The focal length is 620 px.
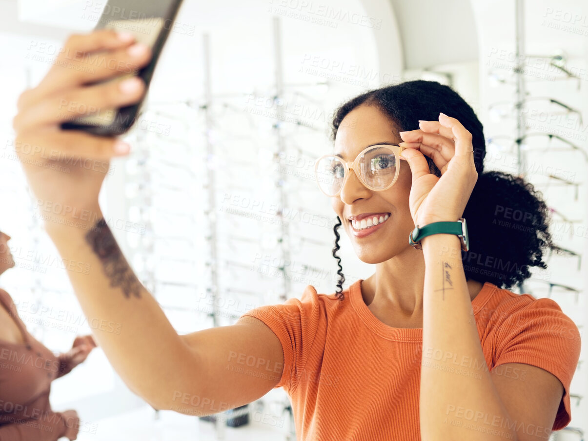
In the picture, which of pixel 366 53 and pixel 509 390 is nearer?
pixel 509 390

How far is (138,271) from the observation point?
141 inches

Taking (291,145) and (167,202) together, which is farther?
(167,202)

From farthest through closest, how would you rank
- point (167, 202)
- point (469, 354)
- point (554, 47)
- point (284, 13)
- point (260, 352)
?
point (167, 202), point (284, 13), point (554, 47), point (260, 352), point (469, 354)

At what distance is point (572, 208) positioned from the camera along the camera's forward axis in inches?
91.4

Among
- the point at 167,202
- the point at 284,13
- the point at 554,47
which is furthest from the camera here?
the point at 167,202

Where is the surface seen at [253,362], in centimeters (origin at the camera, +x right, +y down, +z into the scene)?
(-8, 27, 115)

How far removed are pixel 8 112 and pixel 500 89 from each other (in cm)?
319

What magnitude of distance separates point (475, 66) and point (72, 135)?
2631 mm

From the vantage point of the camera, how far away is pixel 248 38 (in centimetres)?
332

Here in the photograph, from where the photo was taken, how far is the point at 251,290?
3483 millimetres

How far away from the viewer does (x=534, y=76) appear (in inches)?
92.6

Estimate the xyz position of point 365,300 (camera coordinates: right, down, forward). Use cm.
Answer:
(16, 18, 138)

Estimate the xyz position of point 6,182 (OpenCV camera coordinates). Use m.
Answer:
(-2.00, -0.27, 4.25)

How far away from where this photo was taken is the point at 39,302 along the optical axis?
12.7 ft

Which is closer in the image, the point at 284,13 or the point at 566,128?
the point at 566,128

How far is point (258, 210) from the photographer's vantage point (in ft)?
11.2

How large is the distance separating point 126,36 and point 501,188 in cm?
111

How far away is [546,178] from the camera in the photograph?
236 centimetres

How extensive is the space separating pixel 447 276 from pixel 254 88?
197 cm

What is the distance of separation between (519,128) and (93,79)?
1969 mm

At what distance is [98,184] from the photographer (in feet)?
2.11

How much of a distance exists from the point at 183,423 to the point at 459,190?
2596 mm
